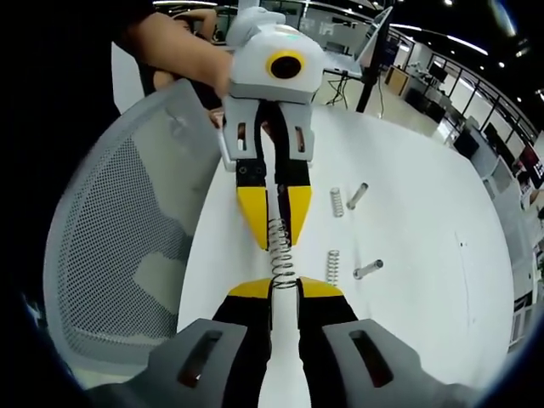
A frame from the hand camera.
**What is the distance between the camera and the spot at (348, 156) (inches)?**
Around 14.9 inches

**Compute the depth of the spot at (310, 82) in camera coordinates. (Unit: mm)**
Around 115 millimetres

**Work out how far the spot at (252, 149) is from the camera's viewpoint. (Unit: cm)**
Around 13.8 centimetres

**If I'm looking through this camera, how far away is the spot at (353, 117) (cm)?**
Around 50.5 centimetres

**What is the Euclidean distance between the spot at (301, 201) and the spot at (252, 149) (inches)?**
Around 2.3 inches

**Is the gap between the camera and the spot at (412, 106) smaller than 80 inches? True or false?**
False

